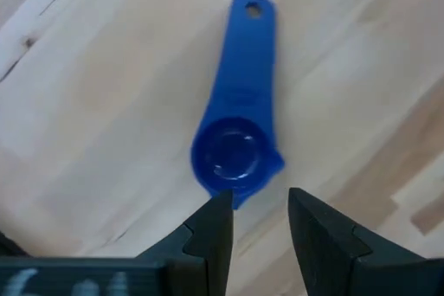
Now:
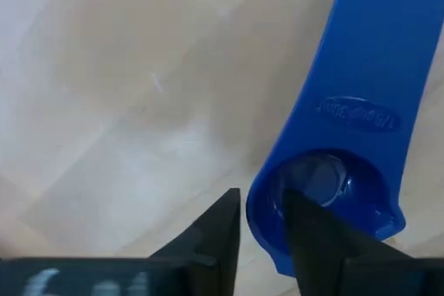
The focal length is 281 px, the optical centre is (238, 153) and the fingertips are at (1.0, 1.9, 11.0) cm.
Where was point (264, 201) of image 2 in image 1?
[202, 157]
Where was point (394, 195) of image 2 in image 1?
[272, 141]
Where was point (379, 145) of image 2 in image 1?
[256, 111]
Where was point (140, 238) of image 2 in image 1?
[122, 210]
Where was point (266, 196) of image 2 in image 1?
[203, 154]
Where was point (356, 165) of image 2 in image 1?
[250, 129]
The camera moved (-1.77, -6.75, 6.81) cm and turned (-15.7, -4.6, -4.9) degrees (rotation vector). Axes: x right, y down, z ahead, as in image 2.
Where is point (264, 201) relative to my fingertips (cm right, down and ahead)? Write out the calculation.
Match in image 1: (202, 157)
Lens distortion: small
With the camera's turn undone = (202, 157) rotated by (15.7, 4.6, 4.9) degrees = (227, 76)
Shift in y = 76 - 201 = -125 px
Pixels from centre = 76 - 153 = -77 px
Depth = (focal length * move down - pixels from centre * move ahead) / shift = (281 * (-6.75) - (-77) * 6.81) / (-125) = (-1896.75 - (-524.37)) / (-125) = -1372.38 / (-125) = 11.0 cm
Right of the camera = (x - centre x) * depth / focal length = (264 - 238) * 11.0 / 281 = 1.0 cm
Down from the camera = (y - centre y) * depth / focal length = (201 - 153) * 11.0 / 281 = 1.9 cm
Offset = (right, down, depth) - fingertips = (1.0, 1.9, 11.0) - (1.0, 1.9, 11.0) = (0.0, 0.0, 0.0) cm
Between the fingers? yes
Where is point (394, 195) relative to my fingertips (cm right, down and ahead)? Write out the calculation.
Match in image 1: (272, 141)
Lens distortion: small
With the camera's turn undone = (272, 141) rotated by (15.7, 4.6, 4.9) degrees = (302, 64)
Shift in y = 64 - 195 = -131 px
Pixels from centre = 64 - 153 = -89 px
Depth = (focal length * move down - pixels from centre * move ahead) / shift = (281 * (-6.75) - (-89) * 6.81) / (-131) = (-1896.75 - (-606.09)) / (-131) = -1290.66 / (-131) = 9.9 cm
Right of the camera = (x - centre x) * depth / focal length = (394 - 238) * 9.9 / 281 = 5.5 cm
Down from the camera = (y - centre y) * depth / focal length = (195 - 153) * 9.9 / 281 = 1.5 cm
Offset = (right, down, depth) - fingertips = (5.5, 1.5, 9.9) - (1.0, 1.9, 11.0) = (4.5, -0.4, -1.1) cm
Between the fingers? maybe
